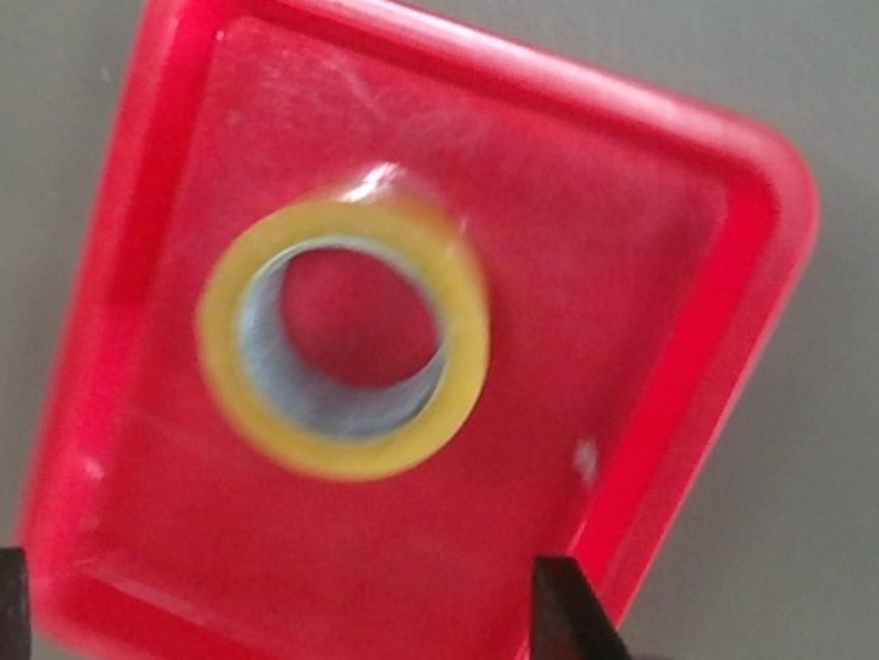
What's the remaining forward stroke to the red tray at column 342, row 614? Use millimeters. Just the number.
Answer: 235
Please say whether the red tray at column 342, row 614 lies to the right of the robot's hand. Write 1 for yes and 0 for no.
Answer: 1
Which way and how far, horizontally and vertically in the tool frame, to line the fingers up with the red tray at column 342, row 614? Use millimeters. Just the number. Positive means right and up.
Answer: 12, -139
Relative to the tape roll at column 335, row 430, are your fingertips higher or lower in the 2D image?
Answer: lower
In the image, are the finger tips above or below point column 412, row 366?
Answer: below
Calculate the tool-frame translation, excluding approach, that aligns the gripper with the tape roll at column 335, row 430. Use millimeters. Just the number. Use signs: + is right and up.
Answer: 9, -29
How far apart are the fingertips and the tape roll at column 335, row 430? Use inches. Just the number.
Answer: 7.2
